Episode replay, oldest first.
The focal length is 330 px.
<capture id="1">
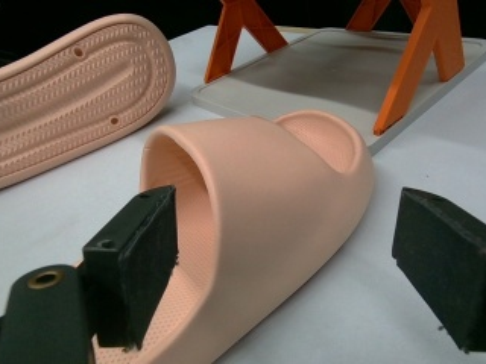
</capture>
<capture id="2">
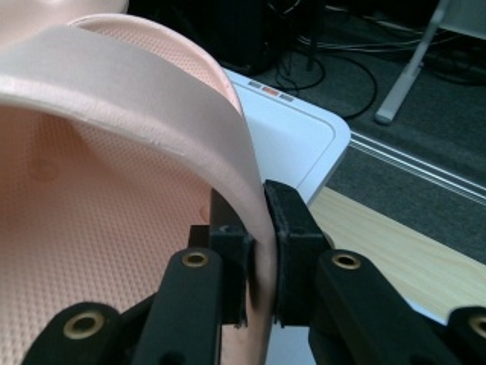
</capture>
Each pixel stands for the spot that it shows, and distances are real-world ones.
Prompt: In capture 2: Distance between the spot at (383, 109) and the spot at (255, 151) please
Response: 139.6 cm

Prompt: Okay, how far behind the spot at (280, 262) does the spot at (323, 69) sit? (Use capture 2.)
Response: 158.1 cm

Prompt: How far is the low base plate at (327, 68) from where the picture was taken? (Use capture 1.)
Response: 37.4 cm

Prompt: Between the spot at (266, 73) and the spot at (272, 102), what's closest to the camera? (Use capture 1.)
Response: the spot at (272, 102)

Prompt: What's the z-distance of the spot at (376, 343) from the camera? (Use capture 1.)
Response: 14.6 cm

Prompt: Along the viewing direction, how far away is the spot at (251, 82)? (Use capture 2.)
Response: 25.4 cm

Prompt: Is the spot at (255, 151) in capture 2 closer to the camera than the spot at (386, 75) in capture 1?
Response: yes

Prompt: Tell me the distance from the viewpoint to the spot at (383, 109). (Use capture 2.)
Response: 144.5 cm

